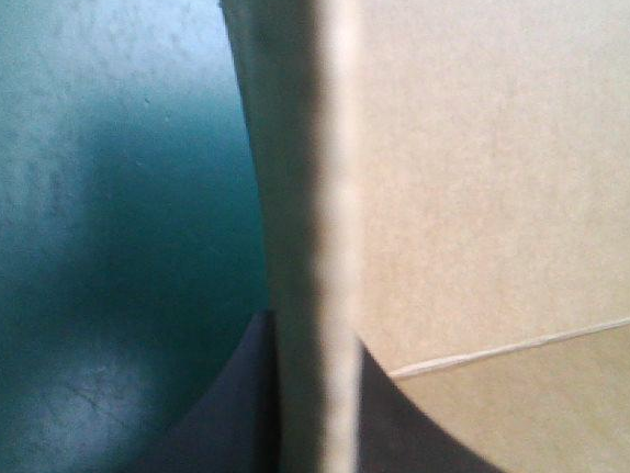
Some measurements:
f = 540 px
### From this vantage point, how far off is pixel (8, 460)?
Around 21 cm.

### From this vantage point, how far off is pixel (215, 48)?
Around 25 cm.

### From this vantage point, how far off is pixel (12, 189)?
Around 21 cm.

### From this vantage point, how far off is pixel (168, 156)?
Around 24 cm.

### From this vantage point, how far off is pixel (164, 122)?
Around 24 cm.

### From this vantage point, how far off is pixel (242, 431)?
Around 7 cm.

